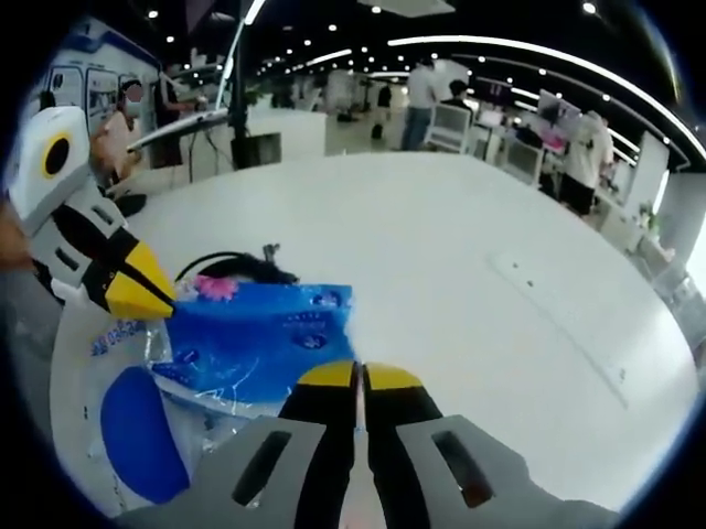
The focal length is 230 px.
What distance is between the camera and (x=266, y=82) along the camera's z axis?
3.442 m

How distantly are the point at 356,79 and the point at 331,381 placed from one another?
18.471 feet

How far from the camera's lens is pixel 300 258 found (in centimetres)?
23.4

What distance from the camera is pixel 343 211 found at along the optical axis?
321 mm

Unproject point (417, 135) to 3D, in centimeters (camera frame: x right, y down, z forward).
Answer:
(84.1, -177.0, 289.7)

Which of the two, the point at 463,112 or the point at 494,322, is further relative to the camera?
the point at 463,112

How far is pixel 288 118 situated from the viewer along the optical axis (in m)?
1.537

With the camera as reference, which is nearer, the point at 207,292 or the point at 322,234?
the point at 207,292

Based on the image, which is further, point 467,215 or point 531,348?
point 467,215

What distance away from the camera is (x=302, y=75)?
3.712 meters

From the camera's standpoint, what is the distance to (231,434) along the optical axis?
0.318 feet

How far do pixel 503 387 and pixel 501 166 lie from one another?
2490 millimetres

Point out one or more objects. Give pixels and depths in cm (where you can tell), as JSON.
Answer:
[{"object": "black coiled cable", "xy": [226, 265]}, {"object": "blue plastic packet", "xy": [259, 342], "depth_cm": 12.3}, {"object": "white table", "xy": [463, 254], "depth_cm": 26.5}]

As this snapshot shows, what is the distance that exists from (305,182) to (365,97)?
16.881 feet

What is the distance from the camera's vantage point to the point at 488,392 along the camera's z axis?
13.3 centimetres

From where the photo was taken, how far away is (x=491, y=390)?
134 millimetres

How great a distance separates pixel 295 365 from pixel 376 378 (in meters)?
0.056

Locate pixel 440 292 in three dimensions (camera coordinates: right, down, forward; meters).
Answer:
(0.079, 0.031, 0.212)
